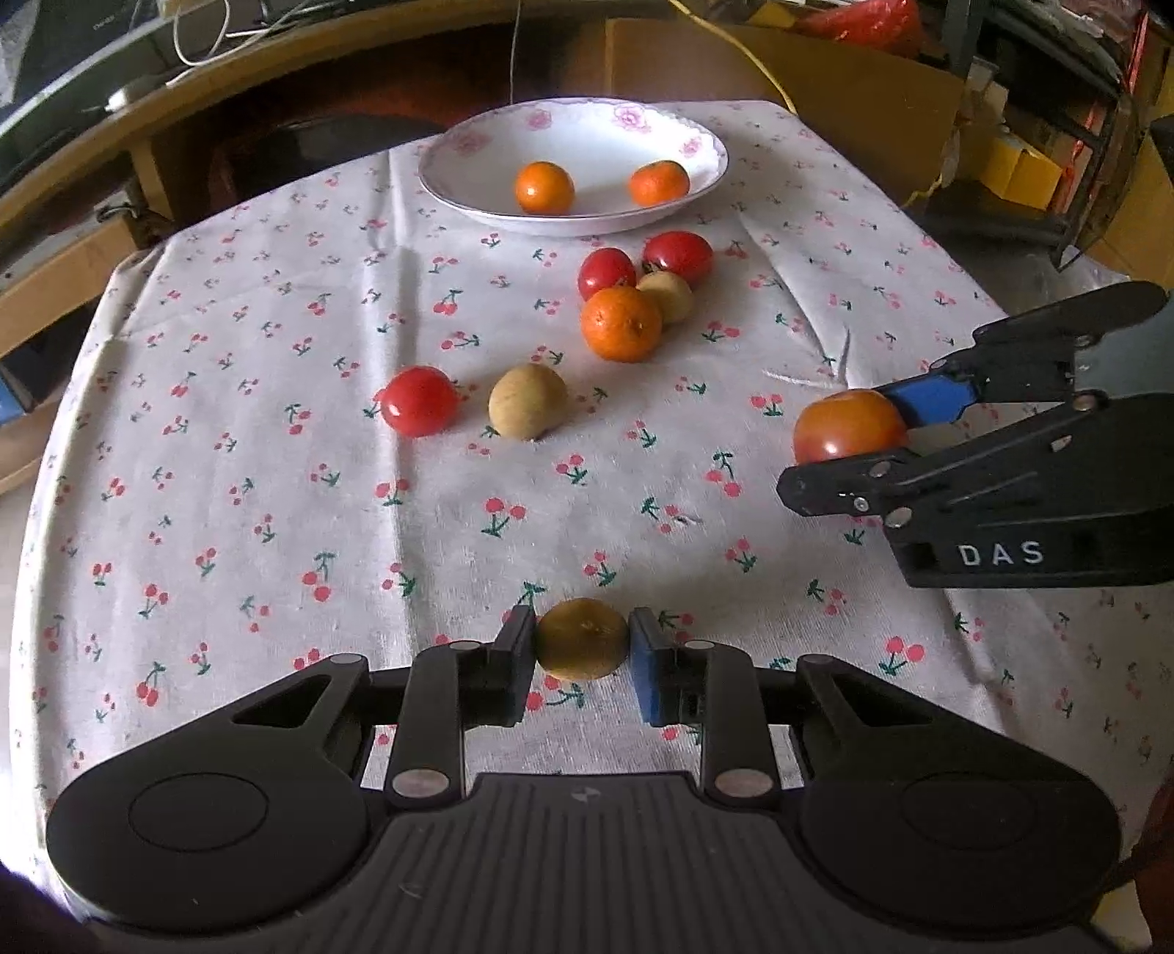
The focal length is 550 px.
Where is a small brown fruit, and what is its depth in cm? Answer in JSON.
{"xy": [580, 637], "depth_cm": 13.5}
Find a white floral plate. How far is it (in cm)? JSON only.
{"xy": [469, 158], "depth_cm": 30.0}
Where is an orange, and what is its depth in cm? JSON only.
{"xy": [621, 323], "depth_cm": 20.7}
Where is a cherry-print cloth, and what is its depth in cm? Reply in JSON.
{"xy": [293, 478], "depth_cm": 19.8}
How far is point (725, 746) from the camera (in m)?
0.07
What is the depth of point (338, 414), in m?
0.21
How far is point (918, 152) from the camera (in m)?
0.45
